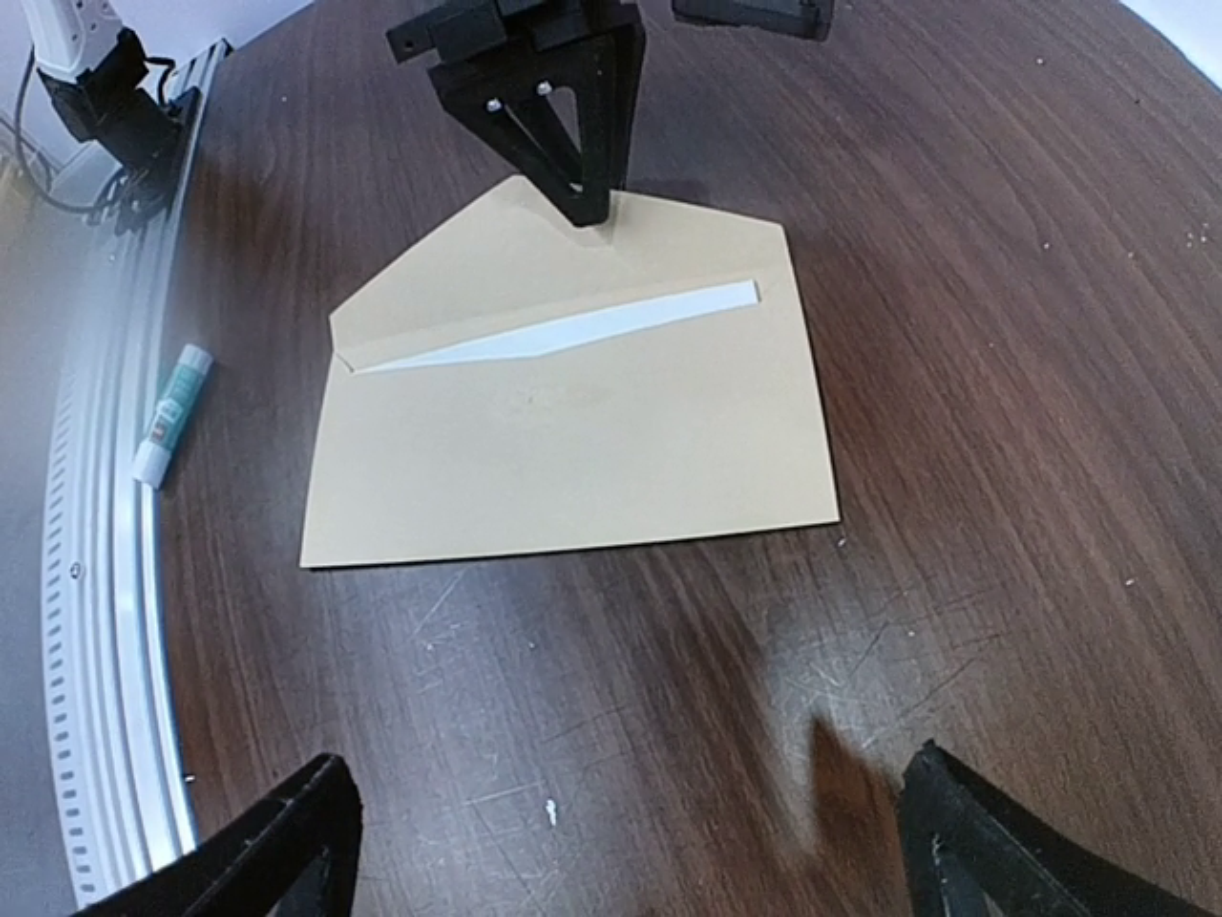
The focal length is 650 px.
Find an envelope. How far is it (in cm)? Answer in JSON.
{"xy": [548, 386], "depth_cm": 26.1}
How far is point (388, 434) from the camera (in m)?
0.271
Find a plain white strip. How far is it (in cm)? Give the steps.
Location: (554, 335)
Edges: (419, 368), (756, 287)
Apparent span = √((756 − 419)² + (368 − 287)²) = 347 px
True span ≈ 15.0 cm
Distance from the camera = focal length × true span / apparent span = 650 × 15.0 / 347 = 28.1 cm
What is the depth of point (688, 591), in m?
0.220
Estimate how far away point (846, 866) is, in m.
0.173
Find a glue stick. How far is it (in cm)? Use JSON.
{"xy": [180, 392], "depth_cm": 30.2}
